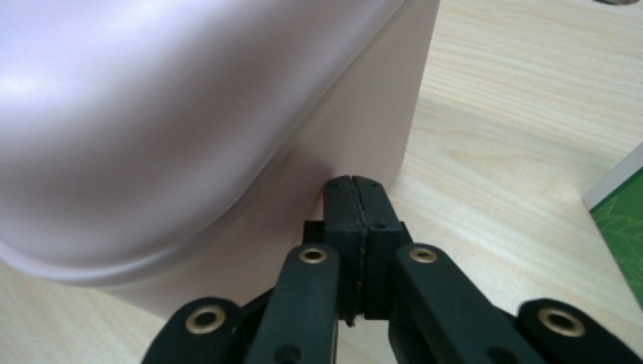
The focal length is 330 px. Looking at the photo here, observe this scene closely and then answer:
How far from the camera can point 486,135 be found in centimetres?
22.5

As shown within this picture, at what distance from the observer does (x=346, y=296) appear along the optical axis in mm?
80

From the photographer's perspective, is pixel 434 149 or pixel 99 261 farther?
pixel 434 149

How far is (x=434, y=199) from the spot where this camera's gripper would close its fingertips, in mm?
105

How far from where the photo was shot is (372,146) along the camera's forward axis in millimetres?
145

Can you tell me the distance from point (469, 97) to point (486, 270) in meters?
0.136

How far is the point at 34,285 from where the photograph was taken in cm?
18.7

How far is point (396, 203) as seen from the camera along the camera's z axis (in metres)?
0.199

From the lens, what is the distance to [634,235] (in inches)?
6.21

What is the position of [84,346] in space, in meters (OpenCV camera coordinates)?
(-0.120, 0.083, 0.165)

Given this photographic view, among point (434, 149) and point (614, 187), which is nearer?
point (614, 187)

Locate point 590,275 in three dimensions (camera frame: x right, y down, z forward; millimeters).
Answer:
(138, 48, 167)

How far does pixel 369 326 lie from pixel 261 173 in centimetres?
11.6

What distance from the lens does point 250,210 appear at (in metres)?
0.083

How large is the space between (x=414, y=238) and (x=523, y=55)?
7.95 inches

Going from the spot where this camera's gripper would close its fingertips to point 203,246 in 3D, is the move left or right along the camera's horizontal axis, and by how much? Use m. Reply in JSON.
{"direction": "left", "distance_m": 0.036}

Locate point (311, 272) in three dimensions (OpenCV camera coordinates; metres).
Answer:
(-0.002, 0.018, 0.066)

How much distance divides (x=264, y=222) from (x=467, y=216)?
0.143m

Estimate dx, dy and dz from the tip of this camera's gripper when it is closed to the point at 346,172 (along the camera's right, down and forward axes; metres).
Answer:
(0.001, -0.010, 0.019)

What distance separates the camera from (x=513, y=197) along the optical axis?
0.196 metres

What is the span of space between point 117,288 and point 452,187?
0.182 m

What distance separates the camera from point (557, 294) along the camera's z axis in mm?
162

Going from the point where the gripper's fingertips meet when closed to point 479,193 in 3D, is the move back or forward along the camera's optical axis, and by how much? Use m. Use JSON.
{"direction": "forward", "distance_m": 0.087}

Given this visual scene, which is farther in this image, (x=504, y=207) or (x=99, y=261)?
(x=504, y=207)

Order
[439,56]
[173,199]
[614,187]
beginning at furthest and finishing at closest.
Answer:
1. [439,56]
2. [614,187]
3. [173,199]

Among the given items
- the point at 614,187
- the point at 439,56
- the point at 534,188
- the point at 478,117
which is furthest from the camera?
the point at 439,56
